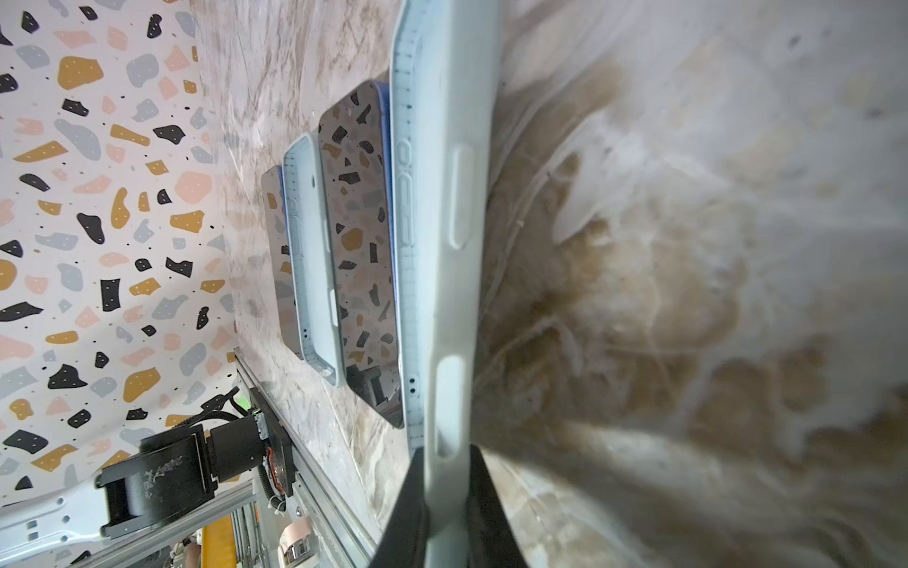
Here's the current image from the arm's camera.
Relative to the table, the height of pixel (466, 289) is 35 millimetres.
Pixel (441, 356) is 39 millimetres above the table.
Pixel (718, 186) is 0 millimetres above the table.
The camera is 80 millimetres above the table.
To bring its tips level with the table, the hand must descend 26 millimetres.
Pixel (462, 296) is 35 millimetres above the table.
